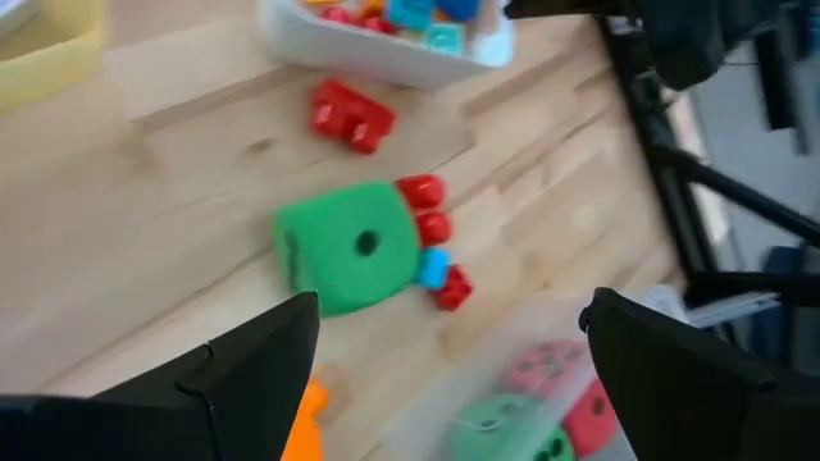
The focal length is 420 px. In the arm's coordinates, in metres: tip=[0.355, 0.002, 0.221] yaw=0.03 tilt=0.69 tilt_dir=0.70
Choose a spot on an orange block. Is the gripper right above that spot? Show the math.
Orange block: pixel (309, 437)
Where the gripper would land: (256, 277)
Gap right in the image ≈ 0.031 m
Gap up in the image ≈ -0.111 m
Image right, in the arm's axes = (cos(yaw), sin(yaw)) = (cos(0.03), sin(0.03)) = (1.000, 0.030)
Image up, in the arm's axes = (-sin(yaw), cos(yaw)) = (-0.030, 1.000)
Move = gap right × image right + gap up × image up = 0.031 × (1.000, 0.030) + (-0.111) × (-0.030, 1.000) = (0.034, -0.110) m
New position = tip + move = (0.355, 0.002) + (0.034, -0.110) = (0.389, -0.108) m
Distance to move = √(0.034² + (-0.110)²) = 0.115 m
Lined up (within 0.02 m)? 0.115 ≥ 0.02, so no
